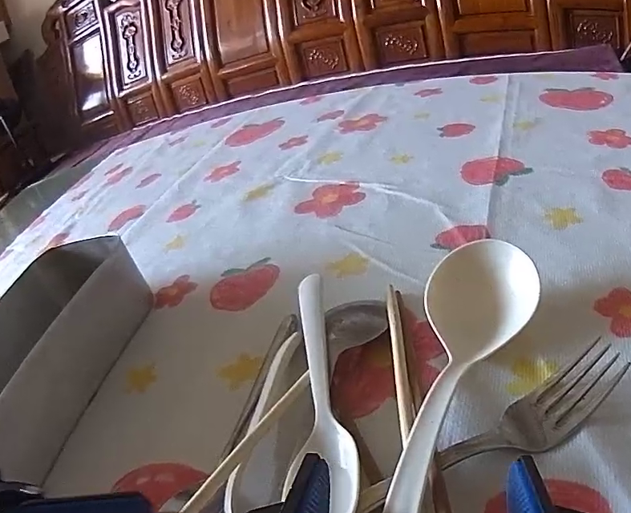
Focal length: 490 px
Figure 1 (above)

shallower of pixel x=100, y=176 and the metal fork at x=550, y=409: The metal fork at x=550, y=409
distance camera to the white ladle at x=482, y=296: 0.223 m
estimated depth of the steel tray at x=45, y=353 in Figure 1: 0.253 m
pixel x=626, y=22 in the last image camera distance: 0.899 m
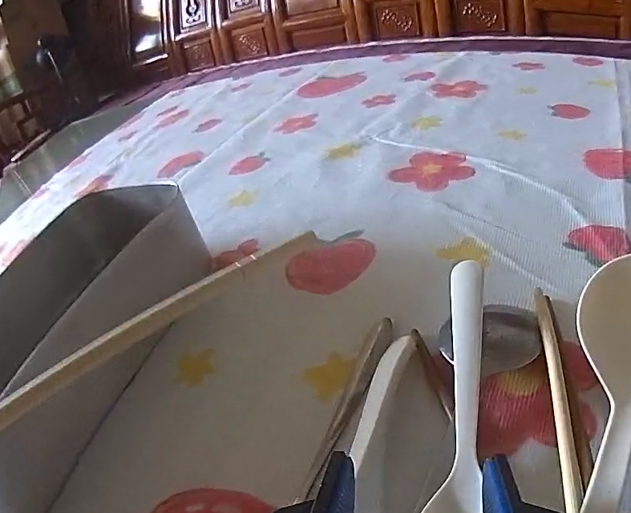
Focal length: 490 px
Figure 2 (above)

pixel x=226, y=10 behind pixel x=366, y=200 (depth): 1.127 m
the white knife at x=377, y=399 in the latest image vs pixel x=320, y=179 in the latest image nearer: The white knife at x=377, y=399 in the latest image
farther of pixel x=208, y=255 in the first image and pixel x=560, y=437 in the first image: Pixel x=208, y=255 in the first image
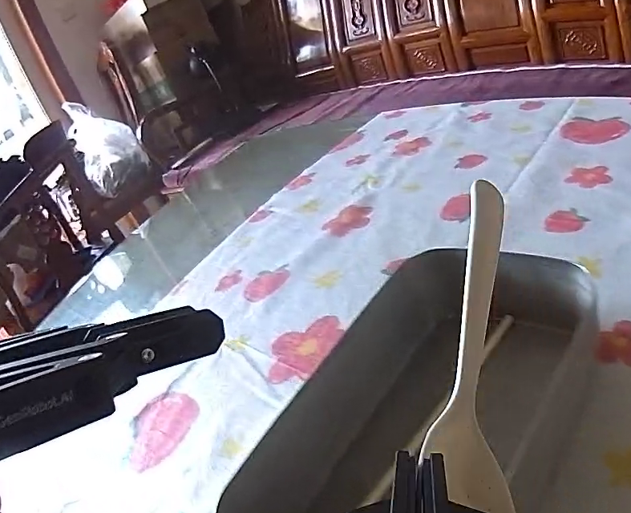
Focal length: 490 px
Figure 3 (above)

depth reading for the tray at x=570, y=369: 0.188 m
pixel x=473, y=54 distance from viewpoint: 1.279 m
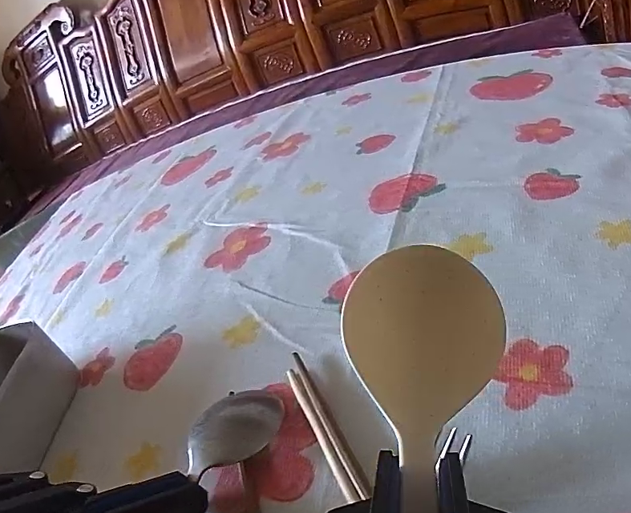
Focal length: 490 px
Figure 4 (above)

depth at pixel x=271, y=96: 1.179 m
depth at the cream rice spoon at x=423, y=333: 0.150 m
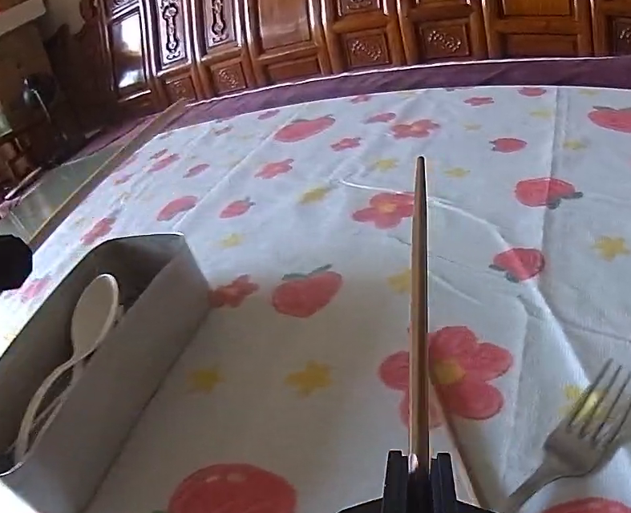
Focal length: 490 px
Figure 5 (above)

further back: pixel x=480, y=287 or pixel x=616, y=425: Pixel x=480, y=287
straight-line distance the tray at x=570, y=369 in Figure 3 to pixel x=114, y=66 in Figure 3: 2.053 m
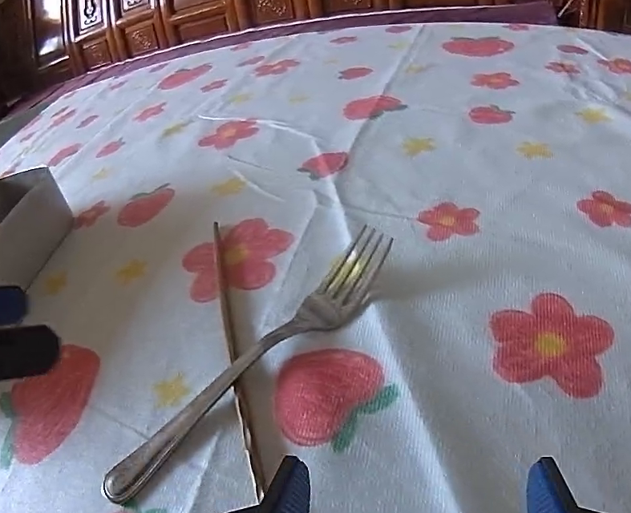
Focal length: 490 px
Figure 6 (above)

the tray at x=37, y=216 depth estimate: 0.343 m
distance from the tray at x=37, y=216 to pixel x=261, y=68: 0.329 m
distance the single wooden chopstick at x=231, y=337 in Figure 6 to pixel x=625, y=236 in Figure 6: 0.214 m
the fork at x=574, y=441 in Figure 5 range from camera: 0.184 m
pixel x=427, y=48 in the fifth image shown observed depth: 1.205 m
